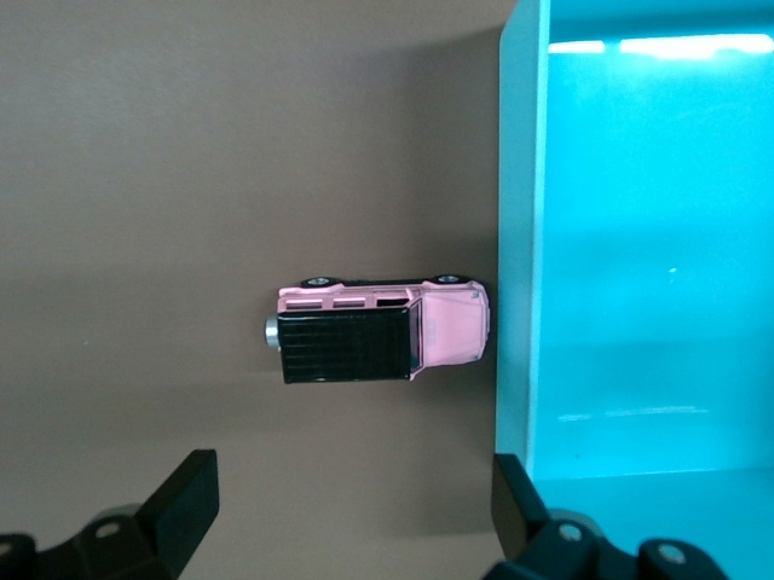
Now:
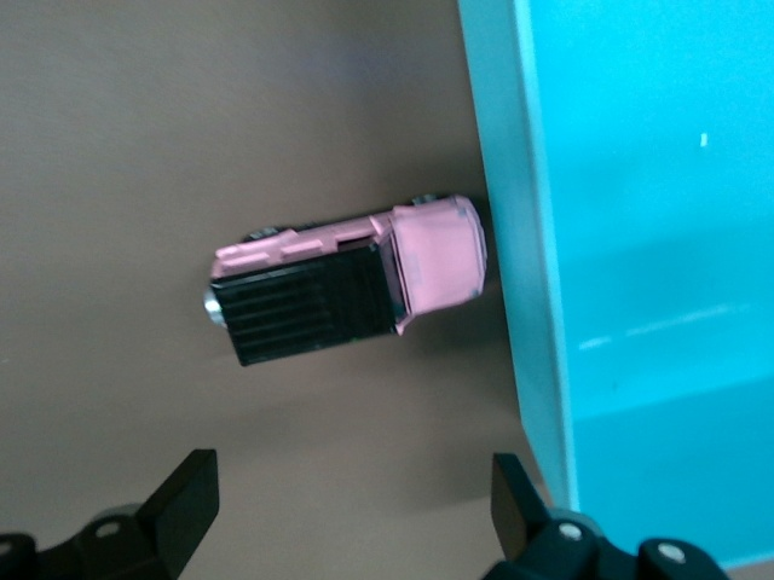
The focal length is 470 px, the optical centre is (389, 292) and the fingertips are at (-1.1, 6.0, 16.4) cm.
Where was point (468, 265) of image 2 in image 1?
[473, 336]
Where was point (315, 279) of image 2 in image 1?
[357, 327]
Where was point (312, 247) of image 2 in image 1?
[358, 301]
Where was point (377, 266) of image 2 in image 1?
[405, 325]
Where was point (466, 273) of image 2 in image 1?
[470, 342]
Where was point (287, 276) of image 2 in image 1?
[336, 320]
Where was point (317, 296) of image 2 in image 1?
[356, 340]
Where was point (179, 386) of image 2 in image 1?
[219, 389]
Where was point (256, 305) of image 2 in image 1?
[308, 338]
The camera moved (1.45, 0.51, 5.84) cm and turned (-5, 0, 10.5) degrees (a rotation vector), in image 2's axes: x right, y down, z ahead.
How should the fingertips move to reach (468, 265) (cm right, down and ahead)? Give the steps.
Same point in image 1: (473, 336)
Lens distortion: small
Without the rotation = (473, 336) rotated by (5, 0, -10.5) degrees = (476, 279)
Shift in y = 279 - 265 = 14 px
Pixels from centre = 279 - 292 = -13 px
Depth = (focal length × move down - pixels from centre × move ahead) / shift = (470 × 0.51 - (-13) × 5.84) / 14 = (239.7 - (-75.92)) / 14 = 315.62 / 14 = 22.5 cm
Right of the camera = (x - centre x) × depth / focal length = (468 - 389) × 22.5 / 470 = 3.8 cm
Down from the camera = (y - centre y) × depth / focal length = (265 - 292) × 22.5 / 470 = -1.3 cm
From the fingertips = (right, down, depth) - fingertips = (3.8, -1.3, 22.5) - (-1.1, 6.0, 16.4) = (4.9, -7.3, 6.1) cm
Between the fingers? no
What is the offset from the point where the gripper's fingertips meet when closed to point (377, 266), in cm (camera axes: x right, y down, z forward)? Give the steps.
Same point in image 1: (405, 325)
Lens distortion: small
Without the rotation = (405, 325) rotated by (5, 0, -10.5) degrees = (407, 281)
Shift in x = 407 - 377 = 30 px
Pixels from centre = 407 - 389 = 18 px
Depth = (focal length × move right - pixels from centre × move ahead) / shift = (470 × 1.45 - 18 × 5.84) / 30 = (681.5 - 105.12) / 30 = 576.38 / 30 = 19.2 cm
Right of the camera = (x - centre x) × depth / focal length = (377 - 389) × 19.2 / 470 = -0.5 cm
Down from the camera = (y - centre y) × depth / focal length = (266 - 292) × 19.2 / 470 = -1.1 cm
From the fingertips = (right, down, depth) - fingertips = (-0.5, -1.1, 19.2) - (-1.1, 6.0, 16.4) = (0.6, -7.1, 2.8) cm
Between the fingers? no
